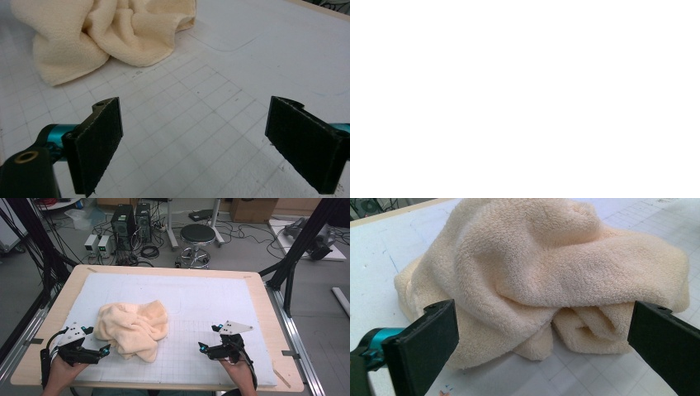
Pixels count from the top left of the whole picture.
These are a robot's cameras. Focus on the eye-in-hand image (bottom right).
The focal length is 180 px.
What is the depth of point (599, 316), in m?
0.15
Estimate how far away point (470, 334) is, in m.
0.14
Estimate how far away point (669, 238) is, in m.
0.30
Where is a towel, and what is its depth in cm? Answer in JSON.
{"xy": [544, 276], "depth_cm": 12.8}
